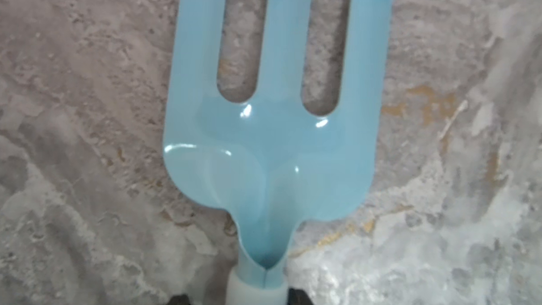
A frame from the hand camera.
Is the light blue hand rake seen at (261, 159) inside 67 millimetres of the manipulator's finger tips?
yes
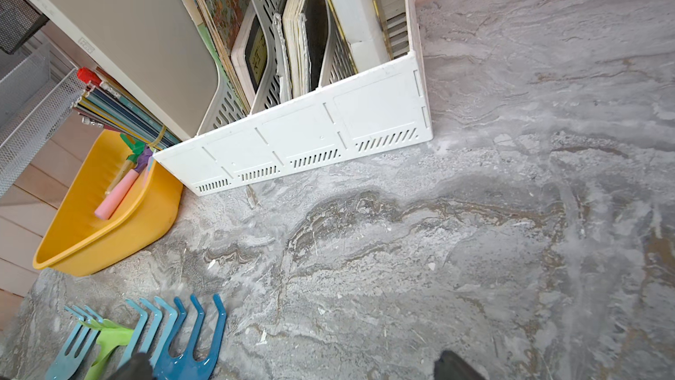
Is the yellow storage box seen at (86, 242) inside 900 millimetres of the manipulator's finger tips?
yes
